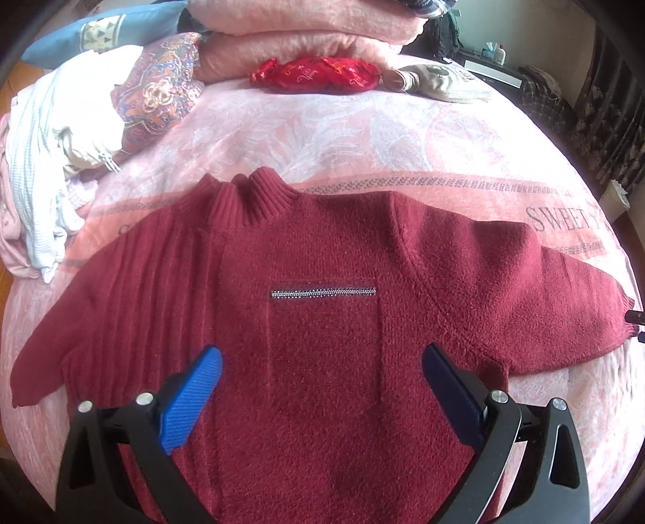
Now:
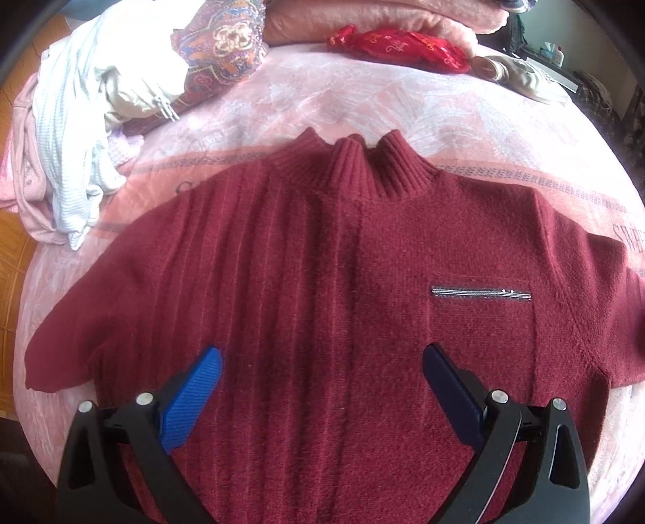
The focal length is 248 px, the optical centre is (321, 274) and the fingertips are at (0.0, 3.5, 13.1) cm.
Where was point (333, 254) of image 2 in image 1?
[205, 274]
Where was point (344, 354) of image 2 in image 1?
[210, 344]
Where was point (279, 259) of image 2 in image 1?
[175, 280]
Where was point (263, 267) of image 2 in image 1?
[166, 287]
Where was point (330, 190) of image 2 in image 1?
[207, 226]
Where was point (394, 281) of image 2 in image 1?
[242, 289]
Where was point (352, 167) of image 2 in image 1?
[224, 205]
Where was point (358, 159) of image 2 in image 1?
[231, 198]
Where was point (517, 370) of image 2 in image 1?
[358, 358]
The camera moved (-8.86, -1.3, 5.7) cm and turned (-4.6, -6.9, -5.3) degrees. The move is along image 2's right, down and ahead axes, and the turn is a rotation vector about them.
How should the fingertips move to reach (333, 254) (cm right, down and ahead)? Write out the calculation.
Match in image 1: (205, 274)
Lens distortion: too large to triangulate
Depth by eye: about 16.5 cm
Right of the camera = (x - centre x) * depth / focal length = (333 - 321) * 16.5 / 248 = 0.8 cm
Down from the camera = (y - centre y) * depth / focal length = (254 - 274) * 16.5 / 248 = -1.3 cm
From the fingertips = (right, down, depth) - fingertips = (0.8, -1.3, 16.5) - (0.0, 3.5, 13.1) = (0.8, -4.8, 3.4) cm
Between the fingers? no
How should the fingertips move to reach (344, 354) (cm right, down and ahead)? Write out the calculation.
Match in image 1: (210, 344)
Lens distortion: too large to triangulate
Depth by eye: about 14.4 cm
Right of the camera: about 1.4 cm
Down from the camera: about 4.8 cm
From the fingertips = (right, down, depth) - fingertips = (1.4, 4.8, 14.4) - (0.0, 3.5, 13.1) = (1.4, 1.3, 1.3) cm
Between the fingers? maybe
